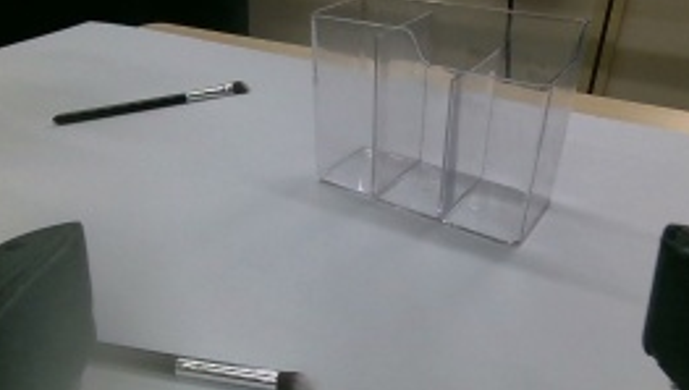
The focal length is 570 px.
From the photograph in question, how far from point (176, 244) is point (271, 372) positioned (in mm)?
107

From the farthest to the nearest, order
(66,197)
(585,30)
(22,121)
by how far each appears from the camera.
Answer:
(22,121) > (66,197) > (585,30)

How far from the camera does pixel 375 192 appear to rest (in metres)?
0.33

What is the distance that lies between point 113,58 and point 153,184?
0.28 meters

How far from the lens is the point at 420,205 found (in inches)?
12.23

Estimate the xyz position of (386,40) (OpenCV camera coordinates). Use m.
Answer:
(0.020, -0.075, 0.277)

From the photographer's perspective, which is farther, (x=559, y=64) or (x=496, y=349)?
(x=559, y=64)

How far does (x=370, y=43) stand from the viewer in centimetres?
28.3

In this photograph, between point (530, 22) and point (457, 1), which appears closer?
point (530, 22)

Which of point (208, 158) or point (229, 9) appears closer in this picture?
point (208, 158)

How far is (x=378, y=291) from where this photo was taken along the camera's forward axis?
261 millimetres

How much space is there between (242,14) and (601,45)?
2.949ft

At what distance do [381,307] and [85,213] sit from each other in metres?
0.18

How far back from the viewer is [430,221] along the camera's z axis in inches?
12.25

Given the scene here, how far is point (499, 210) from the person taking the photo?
28.5 centimetres

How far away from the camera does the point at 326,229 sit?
0.30 metres

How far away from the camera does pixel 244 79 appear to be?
0.51m

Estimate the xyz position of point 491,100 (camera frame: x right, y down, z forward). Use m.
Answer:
(0.066, -0.043, 0.261)

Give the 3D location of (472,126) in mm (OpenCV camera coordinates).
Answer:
(60, -32, 272)

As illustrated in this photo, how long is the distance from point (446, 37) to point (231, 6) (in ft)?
3.97

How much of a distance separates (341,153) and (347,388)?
150 millimetres

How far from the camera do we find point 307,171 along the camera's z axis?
36.0cm

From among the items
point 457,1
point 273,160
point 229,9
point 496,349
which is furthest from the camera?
point 457,1
